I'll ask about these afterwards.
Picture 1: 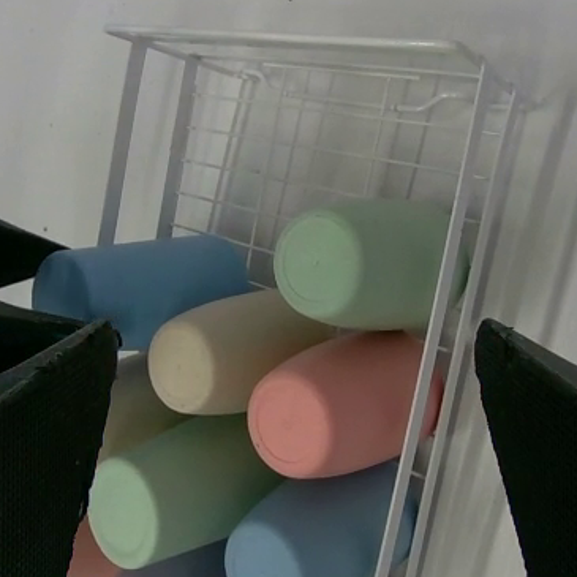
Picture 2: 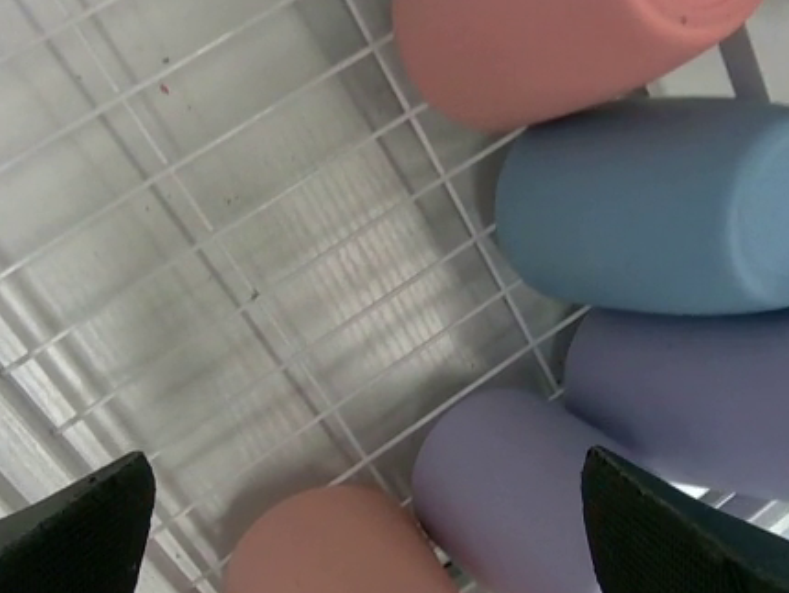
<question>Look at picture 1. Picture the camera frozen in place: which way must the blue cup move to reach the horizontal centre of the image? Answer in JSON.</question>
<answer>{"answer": "right"}</answer>
